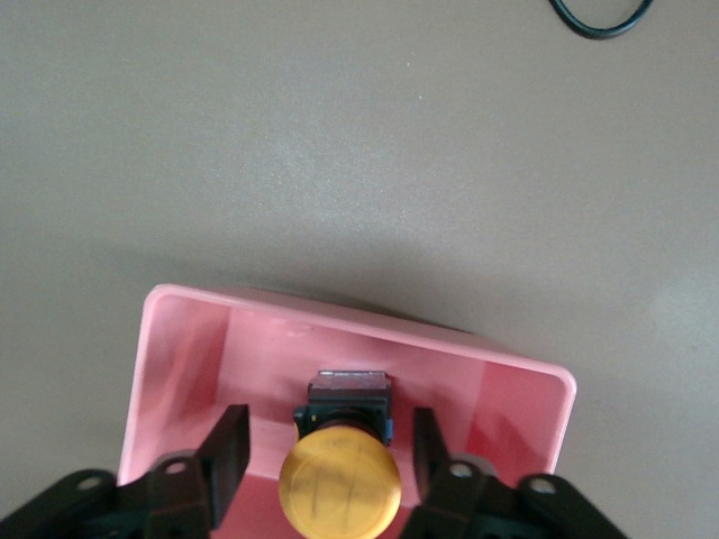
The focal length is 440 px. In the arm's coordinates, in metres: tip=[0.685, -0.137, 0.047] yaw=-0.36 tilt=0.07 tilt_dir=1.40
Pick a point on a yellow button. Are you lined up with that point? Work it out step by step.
Yellow button: pixel (340, 484)
Where the gripper would land: (333, 429)
Offset right in the image ≈ 0.004 m
Offset up in the image ≈ -0.004 m
Image right, in the arm's axes = (cos(yaw), sin(yaw)) = (cos(-0.36), sin(-0.36)) = (0.936, -0.352)
Image up, in the arm's axes = (-sin(yaw), cos(yaw)) = (0.352, 0.936)
Move = offset right × image right + offset up × image up = 0.004 × (0.936, -0.352) + (-0.004) × (0.352, 0.936) = (0.002, -0.005) m
Goal = tip + move = (0.685, -0.137) + (0.002, -0.005) = (0.687, -0.142) m
Distance to move = √(0.002² + (-0.005)²) = 0.005 m
Lined up (within 0.02 m)? 0.005 < 0.02, so yes
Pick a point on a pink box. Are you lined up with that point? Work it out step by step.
Pink box: pixel (338, 316)
Where the gripper would land: (333, 429)
Offset right in the image ≈ 0.003 m
Offset up in the image ≈ 0.044 m
Image right, in the arm's axes = (cos(yaw), sin(yaw)) = (cos(-0.36), sin(-0.36)) = (0.936, -0.352)
Image up, in the arm's axes = (-sin(yaw), cos(yaw)) = (0.352, 0.936)
Move = offset right × image right + offset up × image up = 0.003 × (0.936, -0.352) + 0.044 × (0.352, 0.936) = (0.018, 0.040) m
Goal = tip + move = (0.685, -0.137) + (0.018, 0.040) = (0.703, -0.097) m
Distance to move = √(0.018² + 0.040²) = 0.044 m
Lined up (within 0.02 m)? 0.044 ≥ 0.02, so no
